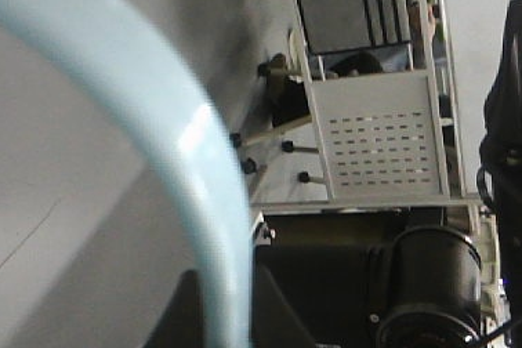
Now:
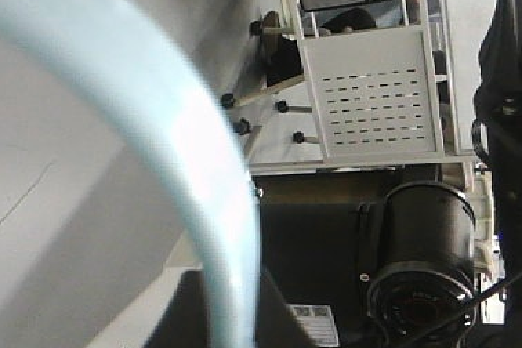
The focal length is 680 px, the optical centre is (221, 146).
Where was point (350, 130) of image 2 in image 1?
[355, 171]
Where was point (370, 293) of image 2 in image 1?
[380, 333]
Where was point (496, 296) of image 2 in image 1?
[502, 339]
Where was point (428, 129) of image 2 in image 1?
[434, 171]
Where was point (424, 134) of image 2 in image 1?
[430, 177]
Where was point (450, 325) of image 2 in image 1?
out of view
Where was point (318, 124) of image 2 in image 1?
[324, 165]
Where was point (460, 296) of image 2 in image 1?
[467, 337]
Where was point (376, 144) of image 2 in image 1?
[381, 185]
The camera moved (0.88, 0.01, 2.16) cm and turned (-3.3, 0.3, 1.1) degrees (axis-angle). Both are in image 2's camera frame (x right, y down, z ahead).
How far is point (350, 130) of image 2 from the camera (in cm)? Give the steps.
In image 1: (355, 171)
Lens distortion: small
Without the rotation = (355, 171) rotated by (3.3, -0.3, -1.1) degrees = (351, 129)
Shift in x = 351 - 350 = 1 px, too small to triangulate
Depth: about 228.1 cm
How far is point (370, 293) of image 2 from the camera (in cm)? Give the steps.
In image 1: (380, 333)
Lens distortion: small
Without the rotation = (380, 333) rotated by (3.3, -0.3, -1.1) degrees = (377, 288)
Shift in x = 377 - 370 = 7 px, too small to triangulate
Depth: about 44.2 cm
